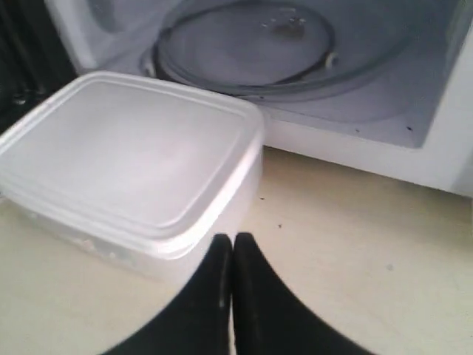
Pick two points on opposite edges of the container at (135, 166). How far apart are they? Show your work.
Real size ≈ 14.0 cm
Edges: (104, 257), (150, 79)
Size in pixels = sqrt((150 - 104)^2 + (257 - 79)^2) = 184 px
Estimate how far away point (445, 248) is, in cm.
24.0
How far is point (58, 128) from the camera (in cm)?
27.0
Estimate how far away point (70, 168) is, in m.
0.241
